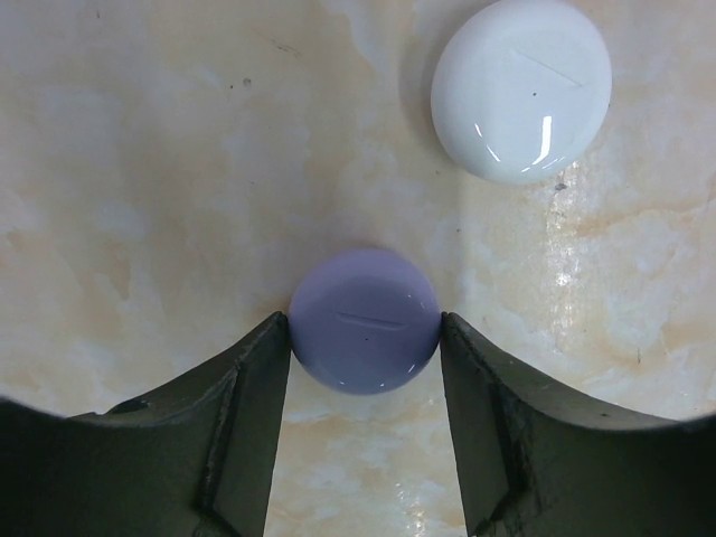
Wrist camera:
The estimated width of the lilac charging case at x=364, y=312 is 4.7 centimetres.
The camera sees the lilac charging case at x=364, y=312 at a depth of 13.2 centimetres.
